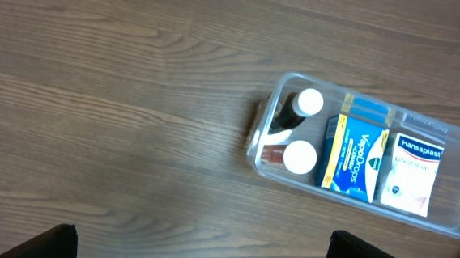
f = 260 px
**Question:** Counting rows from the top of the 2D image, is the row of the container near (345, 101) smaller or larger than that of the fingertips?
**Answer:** The row number is smaller for the container near (345, 101).

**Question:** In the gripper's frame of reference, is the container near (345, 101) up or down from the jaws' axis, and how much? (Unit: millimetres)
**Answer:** It's 29 mm down in the gripper's frame.

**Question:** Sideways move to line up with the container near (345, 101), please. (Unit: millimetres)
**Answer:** Maybe 193 mm right.

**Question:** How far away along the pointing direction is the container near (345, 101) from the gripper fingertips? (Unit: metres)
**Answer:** 0.273 m ahead.

